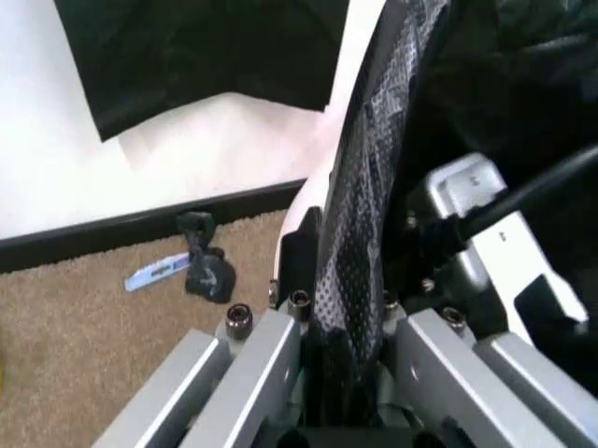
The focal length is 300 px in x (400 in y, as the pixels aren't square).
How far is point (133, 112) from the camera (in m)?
0.342
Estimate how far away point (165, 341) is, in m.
0.454
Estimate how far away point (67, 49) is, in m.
0.315
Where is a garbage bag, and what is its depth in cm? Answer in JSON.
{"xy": [150, 56], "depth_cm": 31.8}
